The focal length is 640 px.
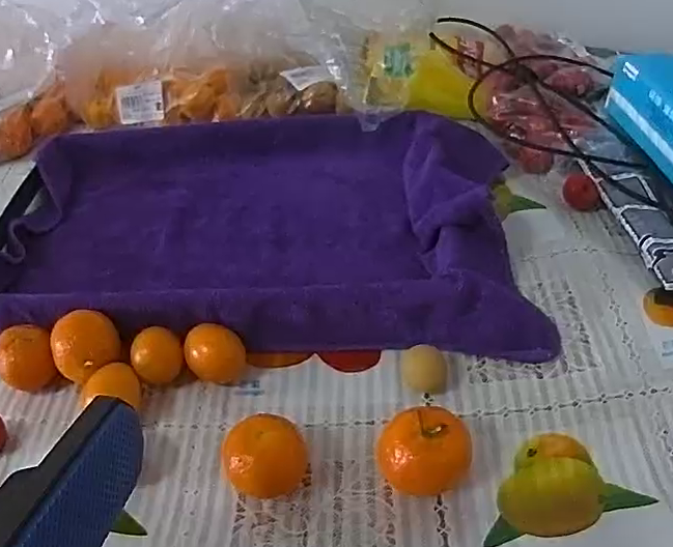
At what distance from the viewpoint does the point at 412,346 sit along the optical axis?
1.195ft

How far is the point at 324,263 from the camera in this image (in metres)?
0.420

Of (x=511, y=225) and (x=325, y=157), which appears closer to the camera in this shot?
(x=511, y=225)

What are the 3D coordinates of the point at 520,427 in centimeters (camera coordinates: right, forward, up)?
(9.4, 31.7, -8.2)

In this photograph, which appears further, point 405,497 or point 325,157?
point 325,157

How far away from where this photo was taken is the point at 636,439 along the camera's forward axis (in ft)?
0.984

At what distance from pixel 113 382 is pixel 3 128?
0.361 meters

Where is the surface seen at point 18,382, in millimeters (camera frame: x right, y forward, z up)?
(-192, 346, -68)

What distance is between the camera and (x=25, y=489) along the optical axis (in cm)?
8.3

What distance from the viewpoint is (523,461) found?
0.991 ft

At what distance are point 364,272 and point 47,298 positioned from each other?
203 millimetres

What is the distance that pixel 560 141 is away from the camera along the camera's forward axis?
1.541 ft

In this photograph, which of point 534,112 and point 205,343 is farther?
point 534,112

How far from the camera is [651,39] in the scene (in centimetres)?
62.5

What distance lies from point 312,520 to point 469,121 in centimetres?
36.7

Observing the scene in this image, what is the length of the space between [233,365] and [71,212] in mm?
234

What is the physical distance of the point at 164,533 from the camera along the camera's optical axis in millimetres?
285

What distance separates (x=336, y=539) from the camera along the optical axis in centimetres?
27.8

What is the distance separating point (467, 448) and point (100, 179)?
0.388 metres

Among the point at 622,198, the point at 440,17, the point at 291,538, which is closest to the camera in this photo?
the point at 291,538

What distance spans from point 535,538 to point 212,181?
0.363m

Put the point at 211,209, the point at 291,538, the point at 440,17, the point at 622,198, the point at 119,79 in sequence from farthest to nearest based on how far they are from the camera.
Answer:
the point at 440,17 > the point at 119,79 > the point at 211,209 > the point at 622,198 > the point at 291,538

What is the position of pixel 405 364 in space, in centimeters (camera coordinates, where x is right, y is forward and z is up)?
(3.7, 34.0, -4.9)
